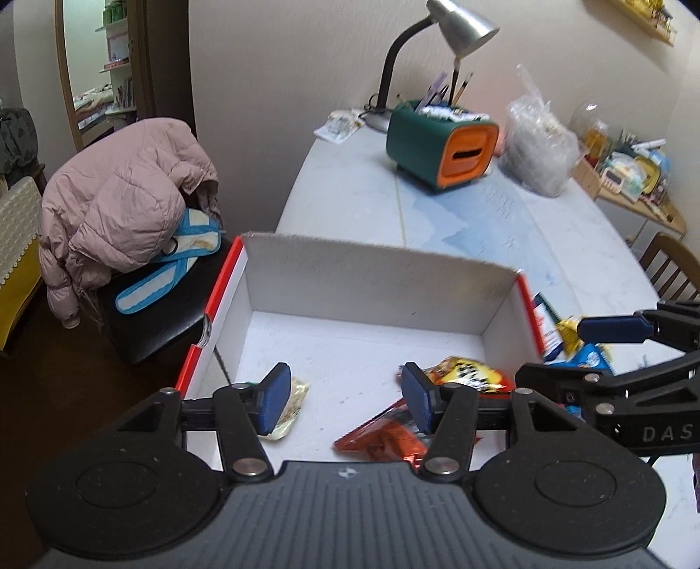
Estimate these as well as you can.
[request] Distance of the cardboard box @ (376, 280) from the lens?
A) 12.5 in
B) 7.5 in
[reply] A
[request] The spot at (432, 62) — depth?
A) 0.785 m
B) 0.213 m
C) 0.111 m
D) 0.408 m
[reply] A
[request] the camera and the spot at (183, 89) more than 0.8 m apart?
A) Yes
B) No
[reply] A
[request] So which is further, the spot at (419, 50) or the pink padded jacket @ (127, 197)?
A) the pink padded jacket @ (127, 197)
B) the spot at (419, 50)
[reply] B
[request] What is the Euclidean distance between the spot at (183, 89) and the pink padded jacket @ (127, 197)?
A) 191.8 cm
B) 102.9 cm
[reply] A
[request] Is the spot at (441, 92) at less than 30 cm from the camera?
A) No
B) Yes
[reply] A
